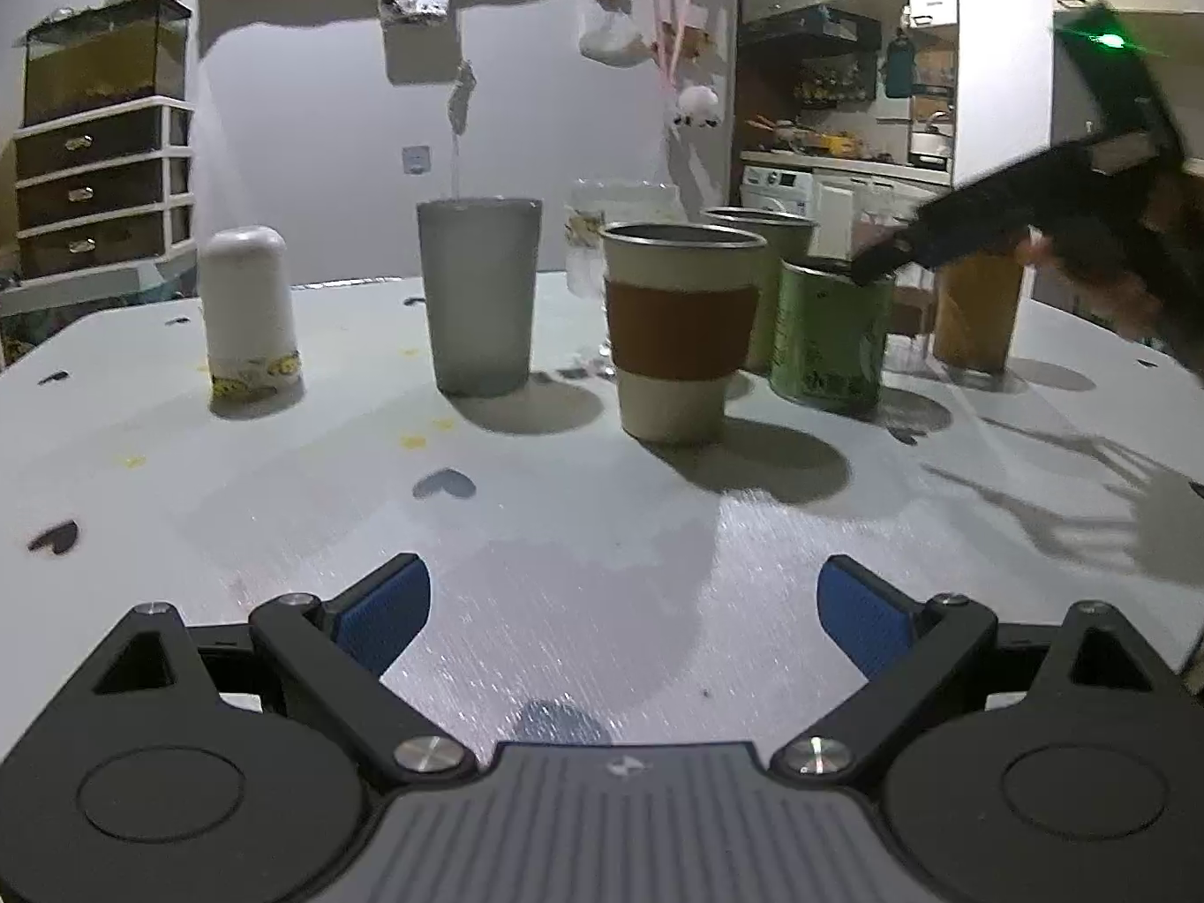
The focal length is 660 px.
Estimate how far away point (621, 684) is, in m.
0.183
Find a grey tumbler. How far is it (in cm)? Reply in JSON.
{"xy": [475, 244], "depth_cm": 35.0}
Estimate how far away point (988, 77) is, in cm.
172.2
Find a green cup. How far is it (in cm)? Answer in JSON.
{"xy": [828, 357], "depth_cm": 37.9}
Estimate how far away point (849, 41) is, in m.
2.738
